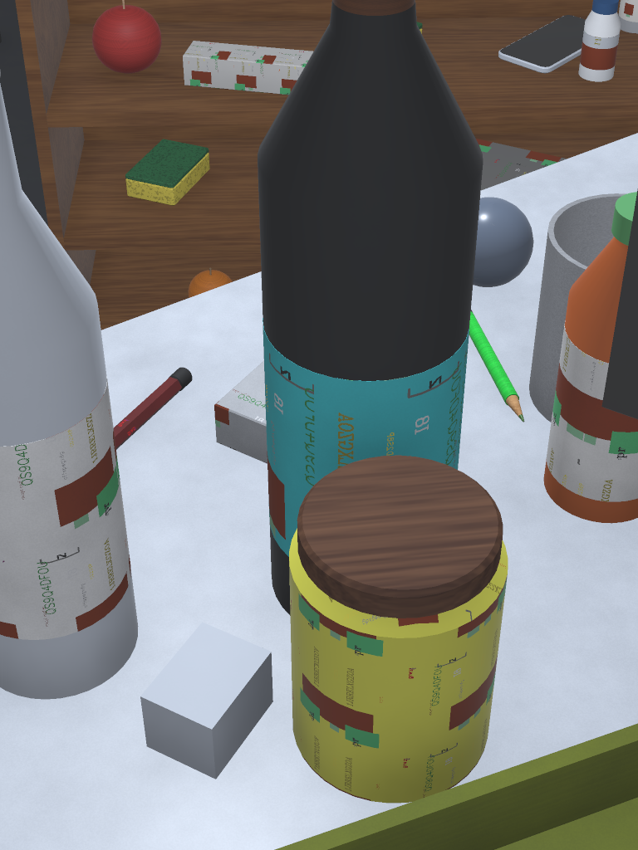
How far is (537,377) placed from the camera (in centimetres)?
77.4

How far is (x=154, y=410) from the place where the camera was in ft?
2.536

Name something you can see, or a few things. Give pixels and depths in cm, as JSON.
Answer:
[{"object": "ball", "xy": [501, 242], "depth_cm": 84.2}, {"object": "pen", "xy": [494, 367], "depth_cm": 80.1}]

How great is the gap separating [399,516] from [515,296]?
0.376 metres

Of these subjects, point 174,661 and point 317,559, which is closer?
point 317,559

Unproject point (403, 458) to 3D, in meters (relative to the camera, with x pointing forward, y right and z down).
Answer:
(0.554, 0.034, 0.014)

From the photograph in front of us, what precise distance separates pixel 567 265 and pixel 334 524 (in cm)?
25.4

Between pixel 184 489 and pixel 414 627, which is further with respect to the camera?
pixel 184 489

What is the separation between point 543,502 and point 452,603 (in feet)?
0.752

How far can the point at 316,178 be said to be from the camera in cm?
50.3

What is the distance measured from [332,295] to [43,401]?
0.117m

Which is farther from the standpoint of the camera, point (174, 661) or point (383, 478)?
point (174, 661)

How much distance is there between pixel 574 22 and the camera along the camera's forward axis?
1.789m

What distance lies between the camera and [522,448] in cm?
75.6

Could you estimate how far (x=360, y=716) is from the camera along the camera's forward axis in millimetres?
538

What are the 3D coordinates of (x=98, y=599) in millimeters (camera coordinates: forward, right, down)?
(597, -96, 76)

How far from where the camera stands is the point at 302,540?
51.9 cm

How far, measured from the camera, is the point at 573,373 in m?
0.668
